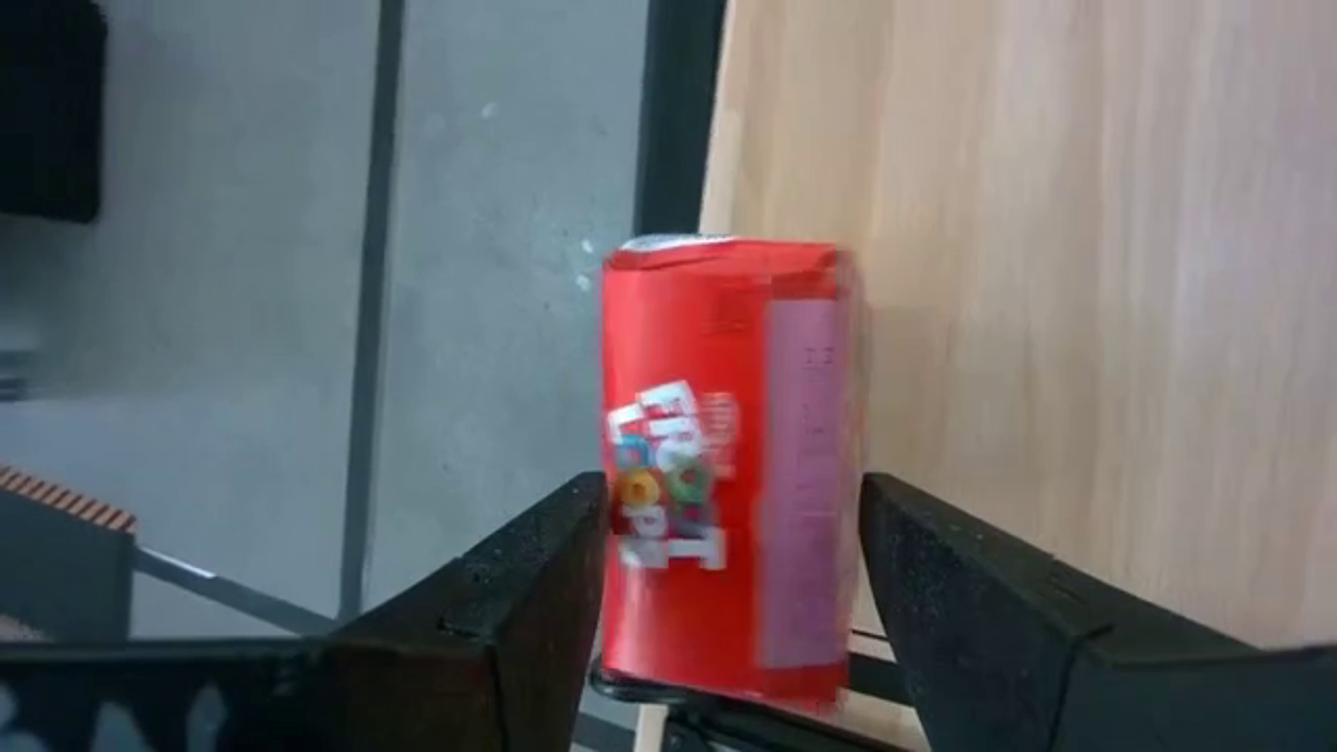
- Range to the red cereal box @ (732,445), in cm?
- Depth: 9.5cm.
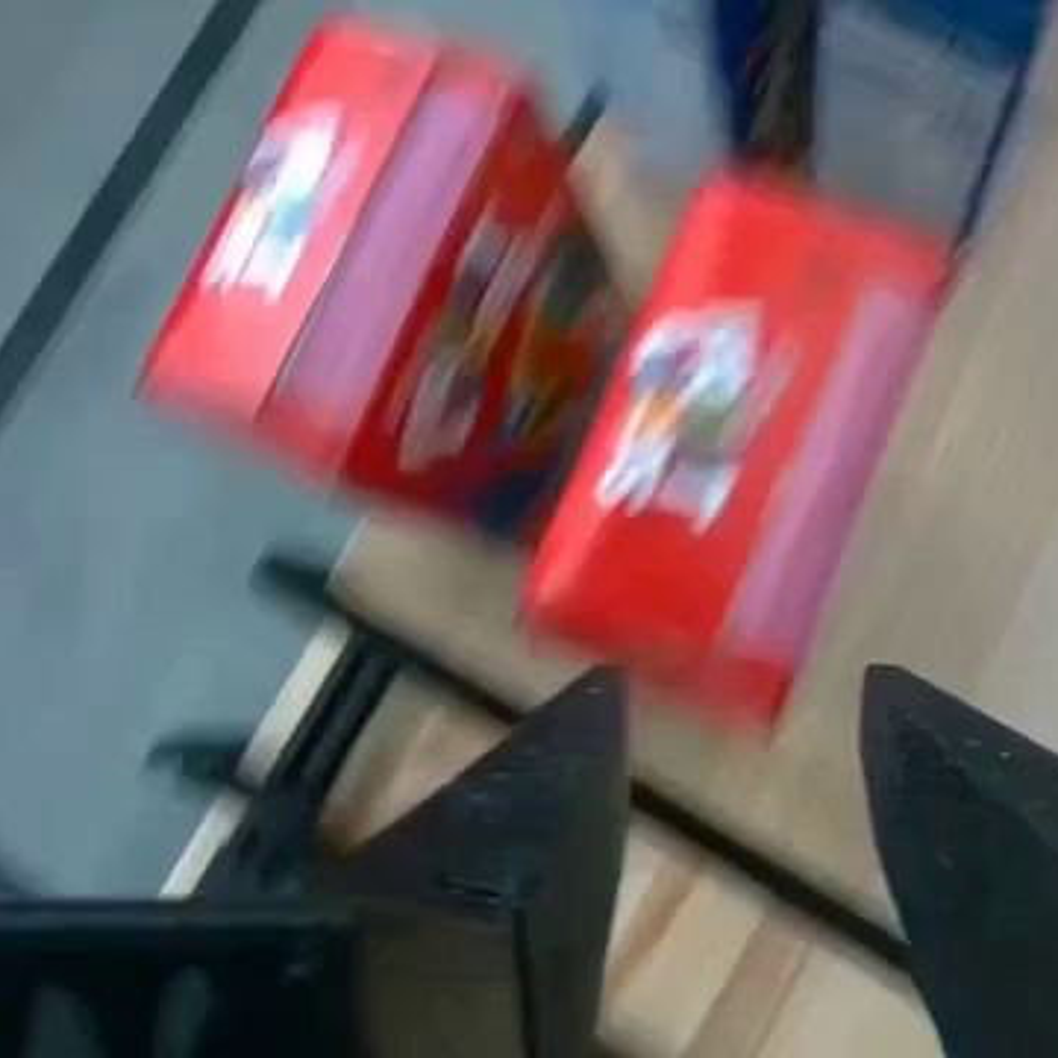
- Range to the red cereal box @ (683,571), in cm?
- Depth: 12.9cm.
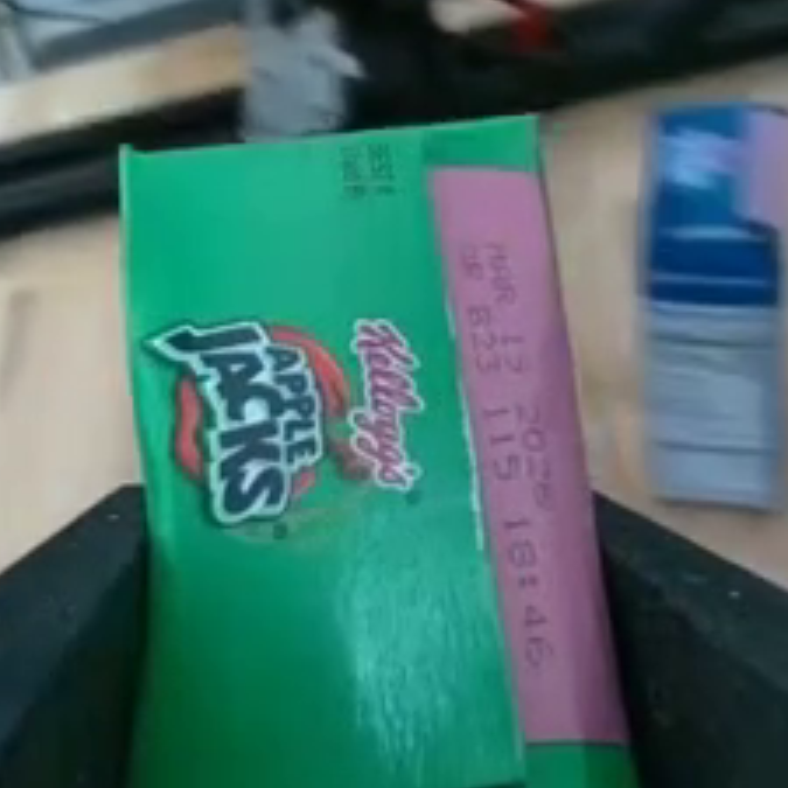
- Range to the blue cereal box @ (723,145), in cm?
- Depth: 34.6cm.
